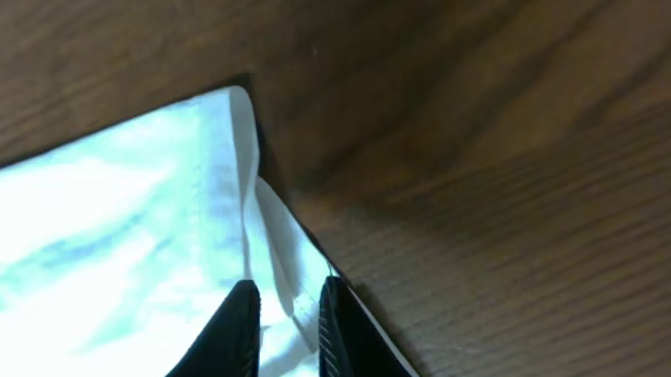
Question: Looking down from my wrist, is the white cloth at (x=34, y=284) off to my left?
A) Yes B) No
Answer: A

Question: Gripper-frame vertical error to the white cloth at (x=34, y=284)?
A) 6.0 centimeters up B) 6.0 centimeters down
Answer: B

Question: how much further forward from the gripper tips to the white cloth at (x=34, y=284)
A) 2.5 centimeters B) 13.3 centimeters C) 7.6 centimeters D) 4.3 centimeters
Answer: C

